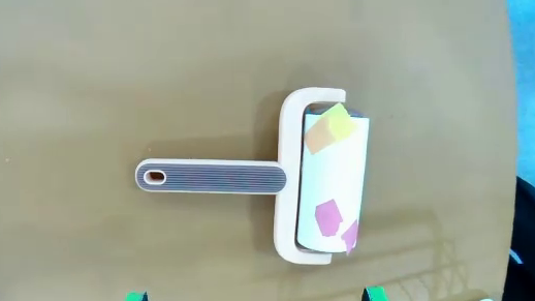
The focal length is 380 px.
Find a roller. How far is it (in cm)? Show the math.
Position in the image: (316, 178)
Edge pixels: (147, 159), (363, 180)
Apparent size = √((363 − 147)² + (180 − 159)²) = 217 px
Actual size ≈ 15.4 cm
Depth = focal length × actual size / apparent size = 380 × 15.4 / 217 = 27.0 cm
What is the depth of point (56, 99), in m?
0.257
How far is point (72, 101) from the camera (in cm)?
26.0
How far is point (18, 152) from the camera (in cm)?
26.1
